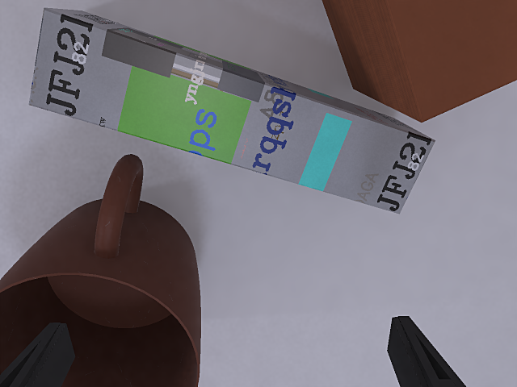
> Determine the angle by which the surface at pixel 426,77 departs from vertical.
90°
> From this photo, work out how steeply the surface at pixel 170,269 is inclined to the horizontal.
88°
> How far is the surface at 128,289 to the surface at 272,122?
0.148 m
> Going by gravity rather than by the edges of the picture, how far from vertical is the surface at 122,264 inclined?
1°
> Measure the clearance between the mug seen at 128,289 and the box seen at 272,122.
0.011 m
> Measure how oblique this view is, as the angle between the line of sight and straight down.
22°
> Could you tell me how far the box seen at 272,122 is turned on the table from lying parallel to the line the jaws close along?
20°
